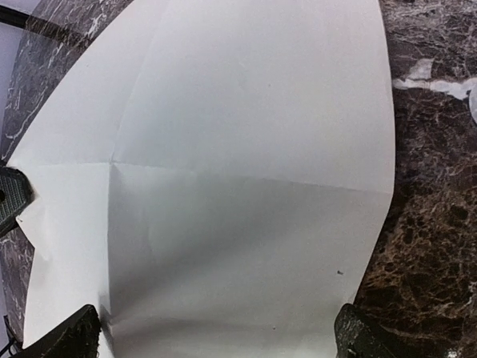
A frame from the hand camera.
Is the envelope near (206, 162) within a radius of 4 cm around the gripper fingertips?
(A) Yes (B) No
B
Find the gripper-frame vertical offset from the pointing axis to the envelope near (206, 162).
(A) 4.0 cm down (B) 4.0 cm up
B
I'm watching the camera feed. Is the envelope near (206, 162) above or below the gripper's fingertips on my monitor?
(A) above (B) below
A
